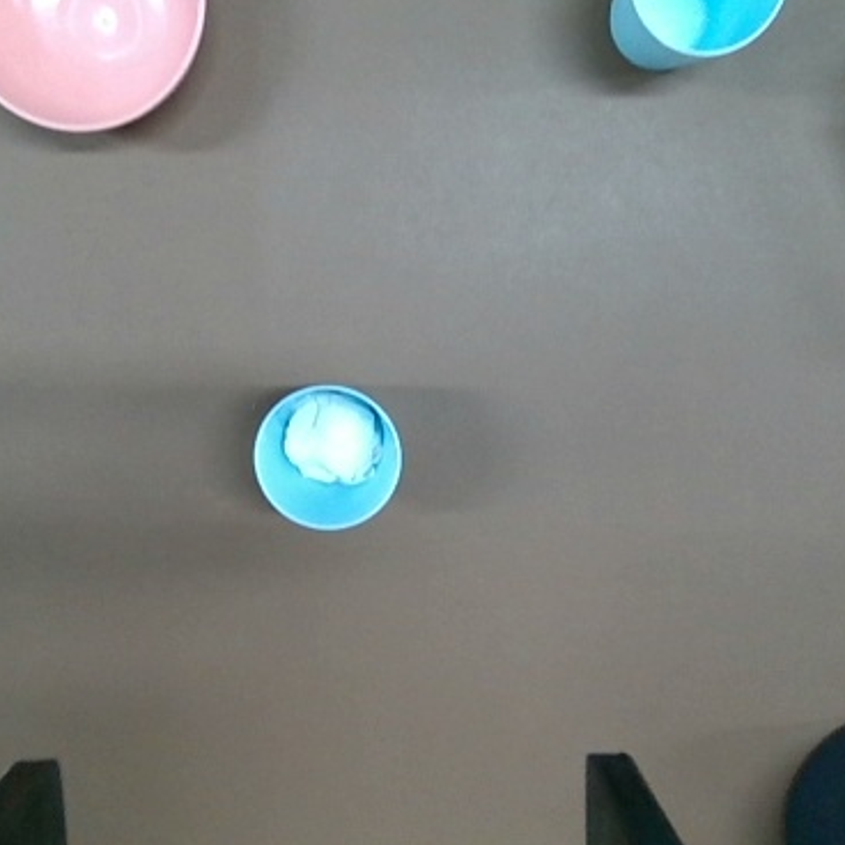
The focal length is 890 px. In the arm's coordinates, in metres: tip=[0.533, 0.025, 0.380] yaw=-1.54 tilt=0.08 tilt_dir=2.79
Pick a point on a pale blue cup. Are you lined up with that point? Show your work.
Pale blue cup: pixel (327, 508)
Spot straight below the gripper: (378, 433)
Offset right in the picture ≈ -0.029 m
Offset up in the picture ≈ -0.041 m
Picture right, in the arm's axes = (cos(yaw), sin(yaw)) = (cos(-1.54), sin(-1.54)) = (0.031, -1.000)
Picture up, in the arm's axes = (-sin(yaw), cos(yaw)) = (1.000, 0.031)
Move = offset right × picture right + offset up × picture up = -0.029 × (0.031, -1.000) + (-0.041) × (1.000, 0.031) = (-0.042, 0.028) m
Target = tip + move = (0.533, 0.025) + (-0.042, 0.028) = (0.491, 0.053) m
Distance to move = √((-0.042)² + 0.028²) = 0.050 m
Lined up (within 0.02 m)? 0.050 ≥ 0.02, so no
